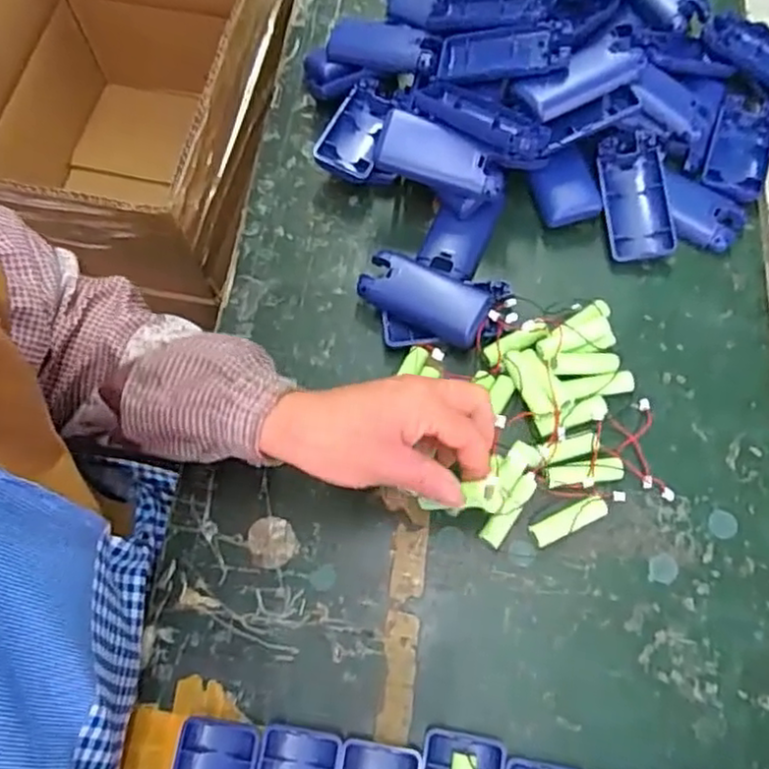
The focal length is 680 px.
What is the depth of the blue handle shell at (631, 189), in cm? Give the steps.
Endpoints: (622, 131), (644, 261)
True size ≈ 9.8 cm
Size in pixels = √((644 - 622)² + (261 - 131)²) = 132 px
Depth = focal length × true size / size in pixels = 680 × 9.8 / 132 = 50.5 cm
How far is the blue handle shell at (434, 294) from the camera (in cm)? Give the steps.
Endpoints: (361, 275), (482, 329)
True size ≈ 9.5 cm
Size in pixels = √((482 - 361)² + (329 - 275)²) = 133 px
Depth = focal length × true size / size in pixels = 680 × 9.5 / 133 = 48.6 cm
